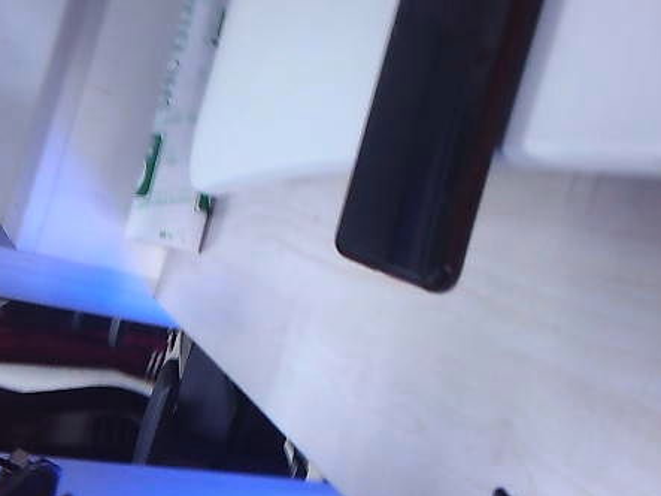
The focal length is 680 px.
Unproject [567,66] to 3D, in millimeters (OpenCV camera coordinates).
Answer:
(60, -46, 170)

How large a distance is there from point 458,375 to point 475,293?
1.25 inches

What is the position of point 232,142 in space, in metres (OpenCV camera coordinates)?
(-0.062, -0.067, 0.431)

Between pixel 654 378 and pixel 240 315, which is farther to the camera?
pixel 240 315

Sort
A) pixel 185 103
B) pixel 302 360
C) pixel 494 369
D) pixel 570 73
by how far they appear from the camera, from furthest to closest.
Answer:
pixel 185 103 → pixel 302 360 → pixel 494 369 → pixel 570 73

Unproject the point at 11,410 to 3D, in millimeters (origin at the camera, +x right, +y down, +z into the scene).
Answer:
(-926, 470, 2025)

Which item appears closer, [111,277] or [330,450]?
[330,450]

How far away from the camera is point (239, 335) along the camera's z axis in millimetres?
484

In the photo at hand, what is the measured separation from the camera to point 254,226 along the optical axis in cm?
52.2

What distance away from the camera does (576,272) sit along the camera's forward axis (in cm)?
21.8

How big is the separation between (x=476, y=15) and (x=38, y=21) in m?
0.589

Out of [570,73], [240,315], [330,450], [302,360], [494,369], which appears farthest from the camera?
[240,315]

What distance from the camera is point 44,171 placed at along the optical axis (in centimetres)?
68.3

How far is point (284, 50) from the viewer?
0.380 m

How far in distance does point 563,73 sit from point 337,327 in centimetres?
21.1

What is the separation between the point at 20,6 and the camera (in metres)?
0.659

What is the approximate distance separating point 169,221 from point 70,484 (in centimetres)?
32.7

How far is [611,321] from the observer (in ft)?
0.659

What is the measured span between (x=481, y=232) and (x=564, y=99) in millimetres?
104

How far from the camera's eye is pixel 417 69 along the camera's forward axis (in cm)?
22.3

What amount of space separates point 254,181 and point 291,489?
21.97 inches

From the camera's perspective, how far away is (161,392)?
107.8cm

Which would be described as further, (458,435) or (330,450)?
(330,450)
